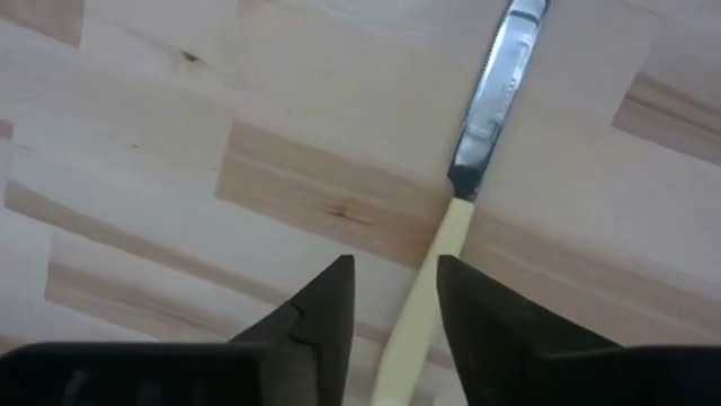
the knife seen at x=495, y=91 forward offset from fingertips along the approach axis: 55 millimeters.
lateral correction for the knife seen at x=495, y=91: Right.
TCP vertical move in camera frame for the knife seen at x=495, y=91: Up.
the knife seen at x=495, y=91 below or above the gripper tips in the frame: Above.
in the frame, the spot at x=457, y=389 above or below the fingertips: Below.
